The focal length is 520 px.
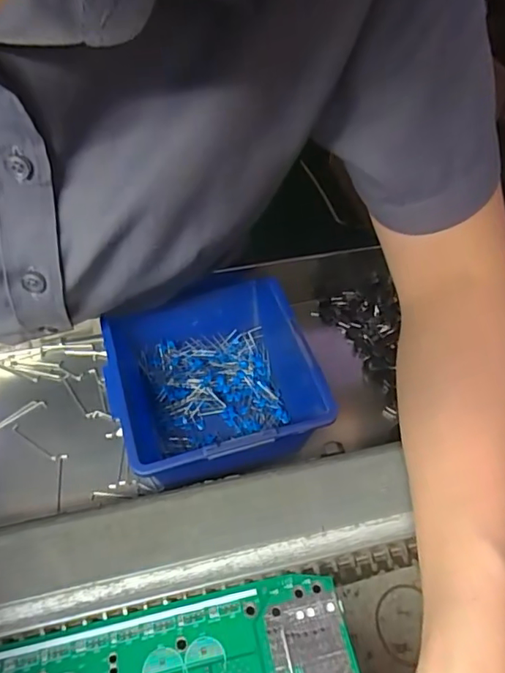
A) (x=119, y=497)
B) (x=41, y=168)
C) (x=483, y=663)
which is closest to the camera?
(x=483, y=663)

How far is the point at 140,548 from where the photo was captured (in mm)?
253

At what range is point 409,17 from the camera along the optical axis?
22.3 centimetres

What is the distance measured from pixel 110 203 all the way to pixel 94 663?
208 millimetres

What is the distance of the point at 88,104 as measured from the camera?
0.217 meters

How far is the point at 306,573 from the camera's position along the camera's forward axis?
0.263 metres

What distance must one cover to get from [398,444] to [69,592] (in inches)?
7.11

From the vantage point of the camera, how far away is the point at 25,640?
24.0cm

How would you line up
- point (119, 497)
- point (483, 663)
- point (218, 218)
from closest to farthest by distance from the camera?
1. point (483, 663)
2. point (218, 218)
3. point (119, 497)

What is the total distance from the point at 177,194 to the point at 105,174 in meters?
0.034

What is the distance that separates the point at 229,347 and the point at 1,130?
0.695 feet

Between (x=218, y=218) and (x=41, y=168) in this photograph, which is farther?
(x=218, y=218)

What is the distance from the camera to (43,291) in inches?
9.91

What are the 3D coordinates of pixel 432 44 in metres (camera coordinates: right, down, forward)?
(0.079, -0.128, 0.228)

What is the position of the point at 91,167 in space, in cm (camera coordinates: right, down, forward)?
(-7.3, -7.7, 23.7)

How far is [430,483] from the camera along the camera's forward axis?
241 millimetres

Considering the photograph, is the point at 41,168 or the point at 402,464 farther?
the point at 402,464

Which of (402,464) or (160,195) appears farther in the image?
(402,464)

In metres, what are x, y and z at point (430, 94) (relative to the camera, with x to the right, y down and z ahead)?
(0.082, -0.111, 0.239)

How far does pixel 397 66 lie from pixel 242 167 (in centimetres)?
8.3

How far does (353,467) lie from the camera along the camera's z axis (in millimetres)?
278

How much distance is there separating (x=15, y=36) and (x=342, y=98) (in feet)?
0.481

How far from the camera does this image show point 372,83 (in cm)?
24.2
